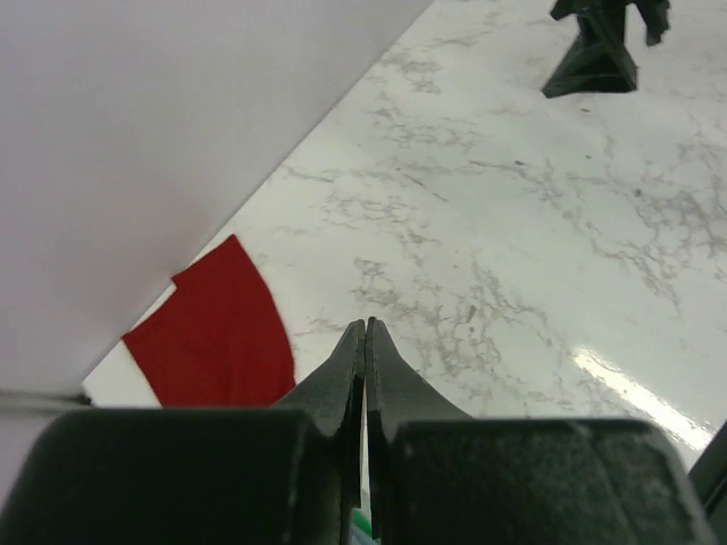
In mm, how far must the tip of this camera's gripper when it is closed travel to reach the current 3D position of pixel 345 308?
499

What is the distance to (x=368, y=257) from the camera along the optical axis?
663 mm

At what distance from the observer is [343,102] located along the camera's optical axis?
76.5cm

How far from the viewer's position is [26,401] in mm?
634

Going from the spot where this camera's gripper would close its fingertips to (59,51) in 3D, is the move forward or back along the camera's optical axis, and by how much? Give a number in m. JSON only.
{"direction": "forward", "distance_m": 0.278}

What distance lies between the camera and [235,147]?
661 millimetres

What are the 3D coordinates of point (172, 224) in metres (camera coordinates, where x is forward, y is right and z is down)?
(0.659, -0.294, -0.074)

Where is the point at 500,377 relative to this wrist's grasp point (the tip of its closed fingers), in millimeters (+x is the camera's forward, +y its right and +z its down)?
(420, 169, 114)

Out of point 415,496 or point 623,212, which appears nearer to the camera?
point 415,496

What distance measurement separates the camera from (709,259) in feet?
1.828

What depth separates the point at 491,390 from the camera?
566 mm

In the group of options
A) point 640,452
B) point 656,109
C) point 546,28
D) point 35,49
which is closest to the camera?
point 640,452

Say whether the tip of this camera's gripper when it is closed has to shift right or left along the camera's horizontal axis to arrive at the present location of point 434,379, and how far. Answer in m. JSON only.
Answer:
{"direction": "right", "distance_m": 0.087}

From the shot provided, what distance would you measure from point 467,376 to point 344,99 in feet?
1.653

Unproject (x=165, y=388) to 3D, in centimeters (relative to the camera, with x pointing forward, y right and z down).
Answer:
(67.0, -30.9, 17.4)

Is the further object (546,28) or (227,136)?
(546,28)

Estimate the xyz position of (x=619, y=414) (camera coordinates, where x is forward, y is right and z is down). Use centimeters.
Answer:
(52.6, 29.7, 16.8)

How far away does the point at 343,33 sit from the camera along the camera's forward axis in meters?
0.684

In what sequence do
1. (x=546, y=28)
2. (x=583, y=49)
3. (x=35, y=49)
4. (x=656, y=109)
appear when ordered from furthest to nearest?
(x=546, y=28)
(x=656, y=109)
(x=35, y=49)
(x=583, y=49)

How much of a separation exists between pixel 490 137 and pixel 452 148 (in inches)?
2.29

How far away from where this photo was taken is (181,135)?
0.580m

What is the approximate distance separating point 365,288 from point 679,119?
506mm

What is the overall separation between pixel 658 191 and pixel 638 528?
27.24 inches

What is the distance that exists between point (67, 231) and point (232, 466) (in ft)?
2.064

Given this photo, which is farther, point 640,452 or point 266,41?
point 266,41

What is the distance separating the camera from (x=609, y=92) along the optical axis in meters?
0.377

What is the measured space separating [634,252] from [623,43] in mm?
329
